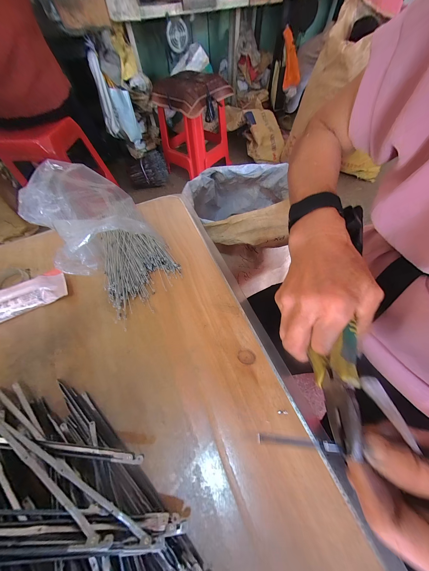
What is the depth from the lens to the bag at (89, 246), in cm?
26.8
